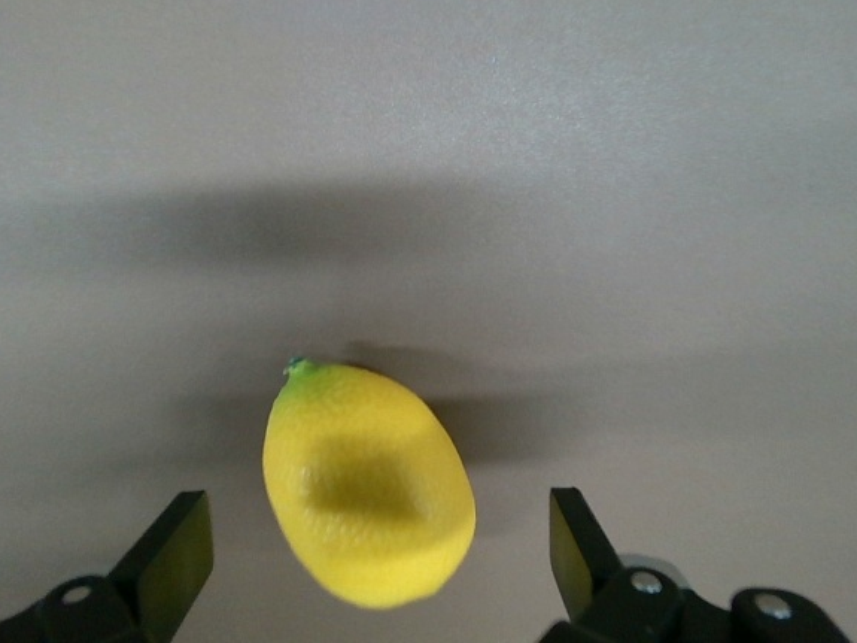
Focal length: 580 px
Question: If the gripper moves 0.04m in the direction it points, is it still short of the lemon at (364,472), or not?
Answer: No.

